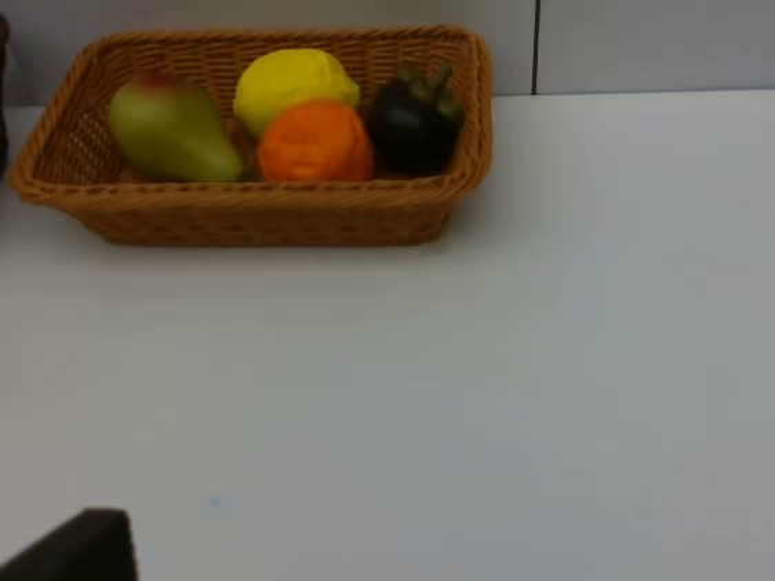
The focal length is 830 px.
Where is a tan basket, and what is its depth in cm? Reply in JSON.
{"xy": [69, 171], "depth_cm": 54.9}
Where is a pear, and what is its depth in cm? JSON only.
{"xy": [163, 120], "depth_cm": 54.1}
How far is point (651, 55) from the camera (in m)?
0.638
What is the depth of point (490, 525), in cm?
40.5
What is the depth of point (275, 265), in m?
0.541
